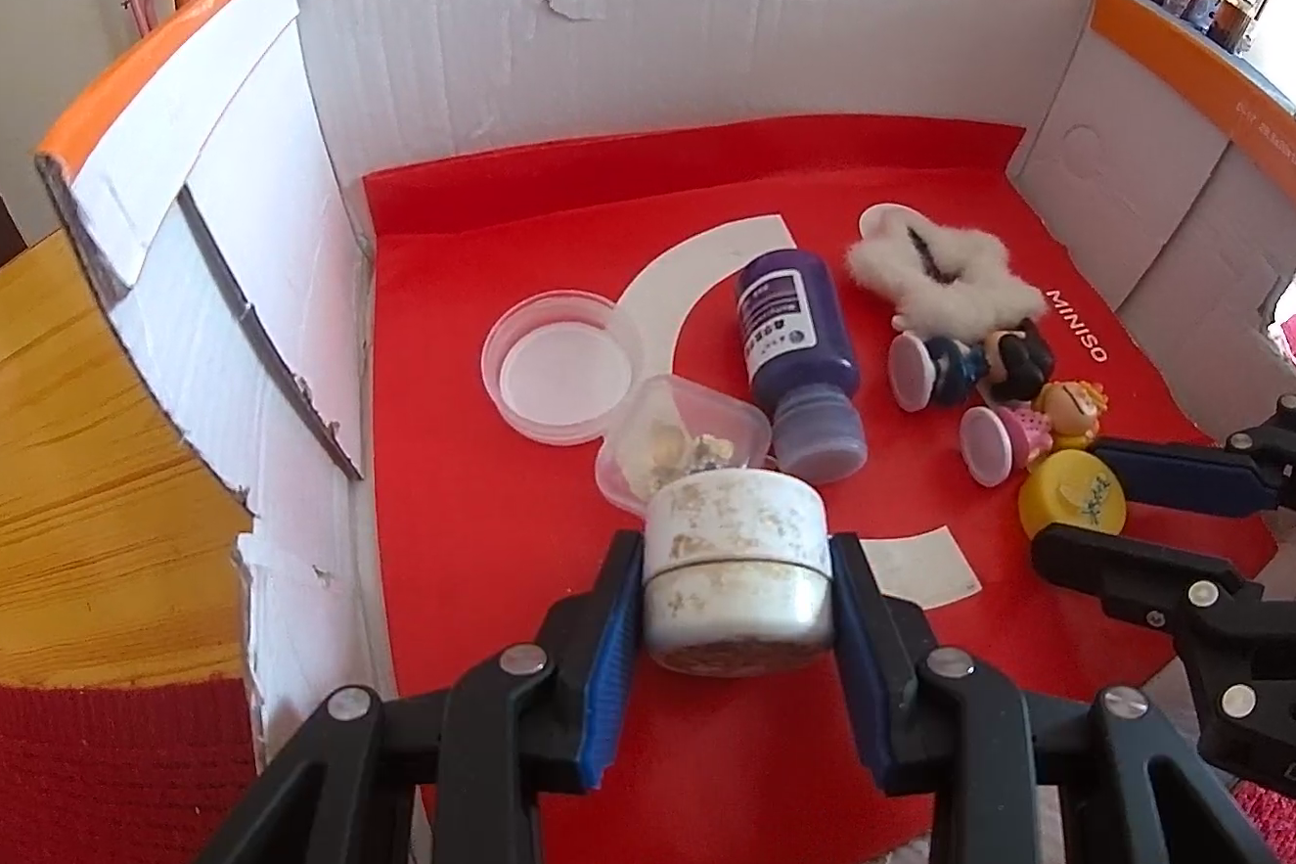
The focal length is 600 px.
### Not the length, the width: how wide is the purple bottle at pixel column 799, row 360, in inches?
1.0

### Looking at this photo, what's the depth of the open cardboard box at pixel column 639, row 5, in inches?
5.6

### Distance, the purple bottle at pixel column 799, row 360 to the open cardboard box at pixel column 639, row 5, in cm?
11.2

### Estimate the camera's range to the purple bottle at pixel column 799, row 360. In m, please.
0.135

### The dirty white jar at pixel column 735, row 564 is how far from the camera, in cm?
9.6

